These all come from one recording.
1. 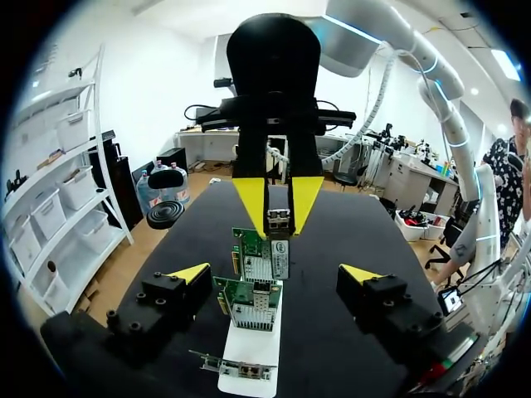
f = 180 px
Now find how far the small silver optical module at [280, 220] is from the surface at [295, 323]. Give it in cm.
As the crow flies, the surface at [295, 323] to the small silver optical module at [280, 220] is 23 centimeters.
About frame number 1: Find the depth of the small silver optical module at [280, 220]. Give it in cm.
The small silver optical module at [280, 220] has a depth from the camera of 11 centimeters.
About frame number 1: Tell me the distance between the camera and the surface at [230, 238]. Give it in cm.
The z-distance from the camera to the surface at [230, 238] is 41 centimeters.
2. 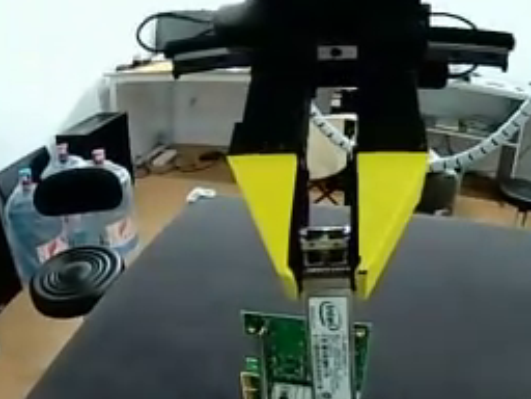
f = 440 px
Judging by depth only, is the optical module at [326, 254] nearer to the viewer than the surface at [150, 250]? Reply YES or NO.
YES.
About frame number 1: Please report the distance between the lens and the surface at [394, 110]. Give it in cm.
The surface at [394, 110] appears at a camera distance of 220 centimeters.
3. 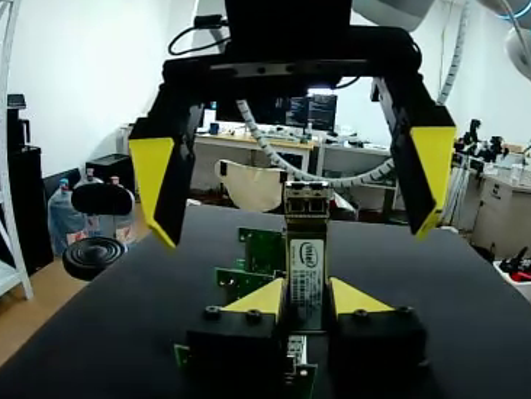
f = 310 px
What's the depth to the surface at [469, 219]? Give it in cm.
The z-distance from the camera to the surface at [469, 219] is 222 centimeters.
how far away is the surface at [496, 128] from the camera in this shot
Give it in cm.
Looking through the camera, the surface at [496, 128] is about 252 centimeters away.
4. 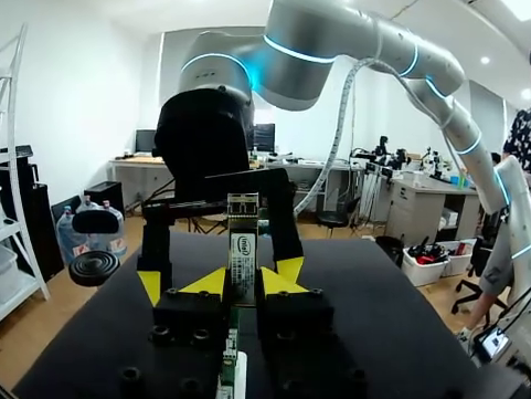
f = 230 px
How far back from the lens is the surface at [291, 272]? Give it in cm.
Seen from the camera, the surface at [291, 272] lies at a depth of 16 centimeters.
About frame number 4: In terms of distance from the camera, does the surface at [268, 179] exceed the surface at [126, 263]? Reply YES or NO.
NO.
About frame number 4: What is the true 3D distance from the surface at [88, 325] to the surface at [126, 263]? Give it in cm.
distance from the surface at [88, 325] to the surface at [126, 263] is roughly 22 centimeters
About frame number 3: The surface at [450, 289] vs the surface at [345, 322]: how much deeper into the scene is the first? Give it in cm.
Along the optical axis, the surface at [450, 289] lies beyond the surface at [345, 322] by 35 centimeters.
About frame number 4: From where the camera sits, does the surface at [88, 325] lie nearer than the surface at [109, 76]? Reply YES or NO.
YES.
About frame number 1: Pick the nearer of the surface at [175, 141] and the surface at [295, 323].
Between the surface at [175, 141] and the surface at [295, 323], the one closer to the camera is the surface at [295, 323].
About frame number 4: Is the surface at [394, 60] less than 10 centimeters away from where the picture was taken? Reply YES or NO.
NO.
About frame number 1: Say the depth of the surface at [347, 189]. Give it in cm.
The surface at [347, 189] appears at a camera distance of 254 centimeters.
